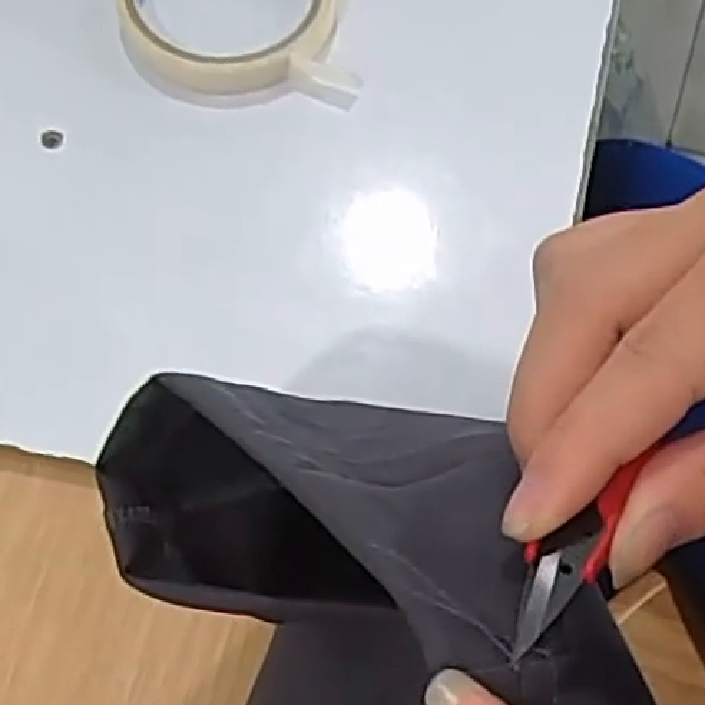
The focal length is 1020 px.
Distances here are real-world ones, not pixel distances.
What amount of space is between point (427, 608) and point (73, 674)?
210 millimetres

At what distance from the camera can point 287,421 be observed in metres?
0.26

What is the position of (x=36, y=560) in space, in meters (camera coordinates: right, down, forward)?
(-0.111, 0.074, 0.367)

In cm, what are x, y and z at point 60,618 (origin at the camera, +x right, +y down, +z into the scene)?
(-10.0, 9.2, 35.6)

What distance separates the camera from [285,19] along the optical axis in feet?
1.59

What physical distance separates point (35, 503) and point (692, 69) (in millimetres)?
1223

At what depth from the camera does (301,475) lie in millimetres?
219

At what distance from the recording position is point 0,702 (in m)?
0.35

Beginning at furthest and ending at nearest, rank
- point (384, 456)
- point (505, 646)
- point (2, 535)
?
point (2, 535), point (384, 456), point (505, 646)

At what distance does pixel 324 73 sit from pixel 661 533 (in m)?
0.30

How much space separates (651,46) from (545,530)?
51.34 inches

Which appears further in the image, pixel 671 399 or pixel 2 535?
pixel 2 535

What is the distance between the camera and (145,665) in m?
0.35

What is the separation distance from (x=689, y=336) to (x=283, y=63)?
0.29 meters

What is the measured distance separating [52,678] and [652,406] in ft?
0.81

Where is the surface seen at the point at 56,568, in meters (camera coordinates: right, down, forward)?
(-0.103, 0.076, 0.364)

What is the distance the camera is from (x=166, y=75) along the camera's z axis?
446 millimetres

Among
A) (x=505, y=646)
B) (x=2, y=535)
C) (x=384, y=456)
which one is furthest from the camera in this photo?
(x=2, y=535)

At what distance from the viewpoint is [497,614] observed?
186mm

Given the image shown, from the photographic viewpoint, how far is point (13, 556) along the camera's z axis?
1.211 feet

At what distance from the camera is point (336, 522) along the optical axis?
0.668ft
